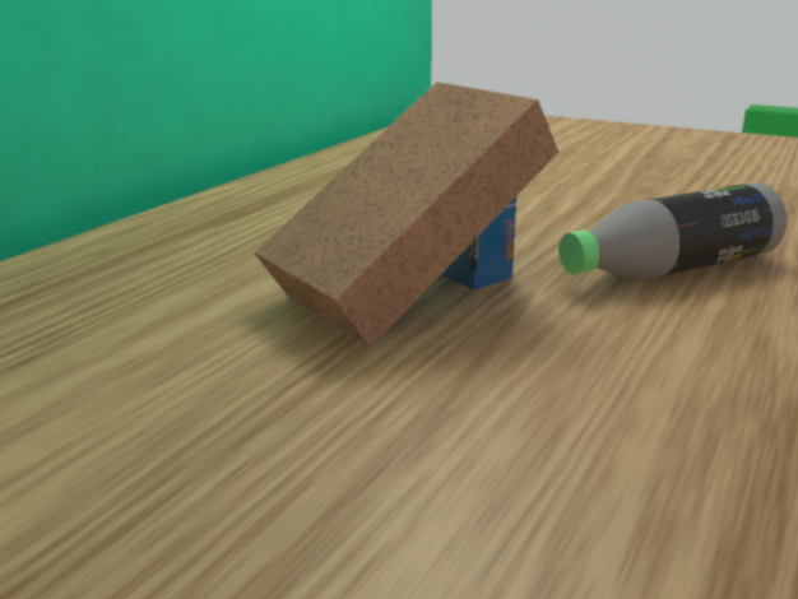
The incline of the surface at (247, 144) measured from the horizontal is 90 degrees.
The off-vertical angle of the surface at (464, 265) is 0 degrees.
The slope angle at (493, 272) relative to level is 90 degrees.
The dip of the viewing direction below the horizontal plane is 23 degrees.
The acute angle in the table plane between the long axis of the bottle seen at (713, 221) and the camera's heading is 65 degrees.
